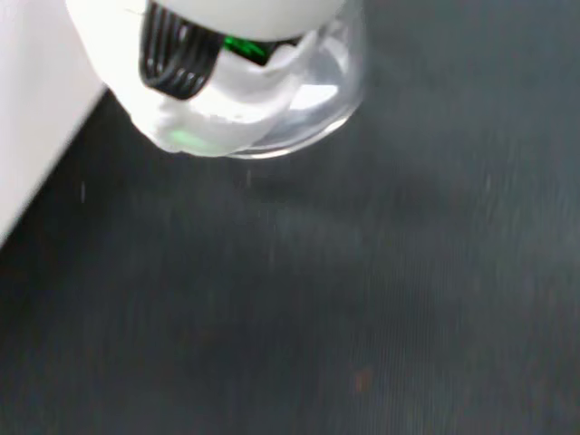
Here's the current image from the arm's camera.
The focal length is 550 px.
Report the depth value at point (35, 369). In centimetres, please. 12.8
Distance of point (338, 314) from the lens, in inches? 5.3
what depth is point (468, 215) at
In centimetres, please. 15.4
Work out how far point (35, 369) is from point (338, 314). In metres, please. 0.071
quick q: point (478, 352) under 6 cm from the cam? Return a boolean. false
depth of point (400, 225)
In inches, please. 6.0
